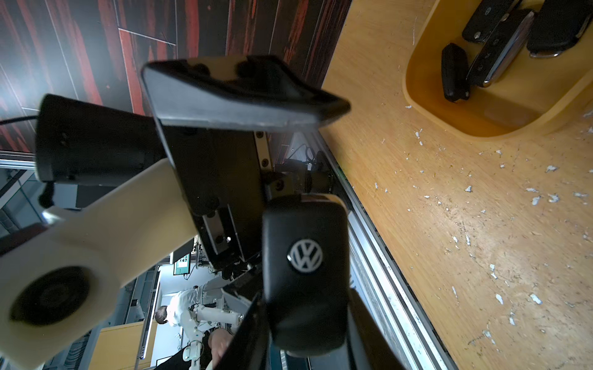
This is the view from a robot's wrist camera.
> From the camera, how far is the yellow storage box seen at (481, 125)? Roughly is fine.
Roughly 23 cm.
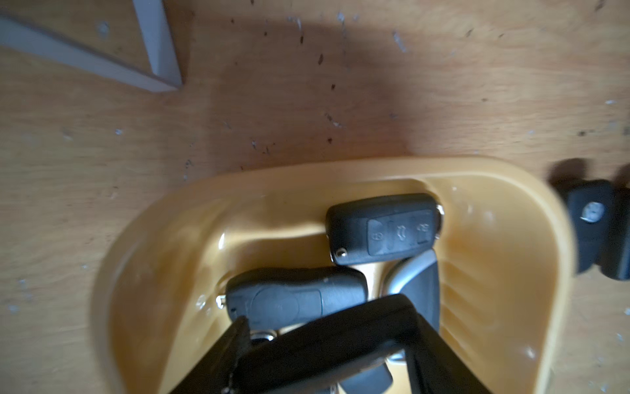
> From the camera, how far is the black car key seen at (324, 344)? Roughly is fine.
Roughly 7 cm.
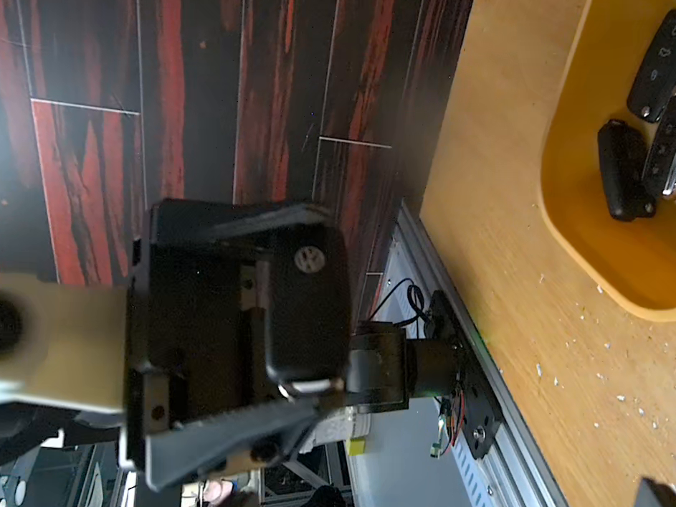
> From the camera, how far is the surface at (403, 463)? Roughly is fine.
Roughly 73 cm.
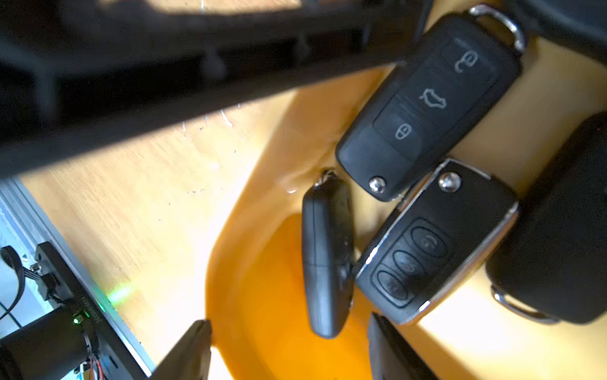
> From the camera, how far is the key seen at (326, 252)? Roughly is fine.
Roughly 11 cm.
